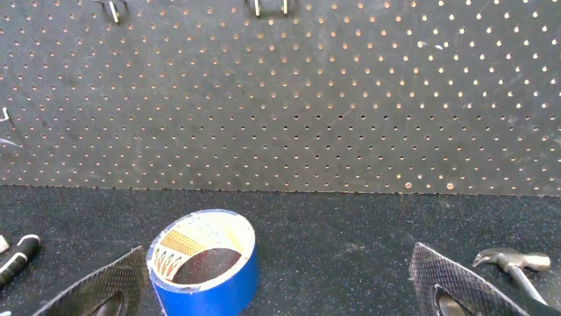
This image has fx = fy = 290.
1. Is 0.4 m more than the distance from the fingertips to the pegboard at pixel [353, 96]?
Yes
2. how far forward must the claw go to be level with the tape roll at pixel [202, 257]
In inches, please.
5.4 in or so.
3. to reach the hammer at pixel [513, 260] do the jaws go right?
Yes
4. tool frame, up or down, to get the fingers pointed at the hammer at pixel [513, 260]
To aim directly at the hammer at pixel [513, 260], the end effector must shift, in its own frame, down.
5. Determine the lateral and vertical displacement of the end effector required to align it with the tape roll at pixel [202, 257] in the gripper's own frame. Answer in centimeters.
The gripper should go 8.2 cm left and 15.4 cm down.
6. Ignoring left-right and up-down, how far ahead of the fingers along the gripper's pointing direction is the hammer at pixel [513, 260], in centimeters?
Something like 11.8 cm.
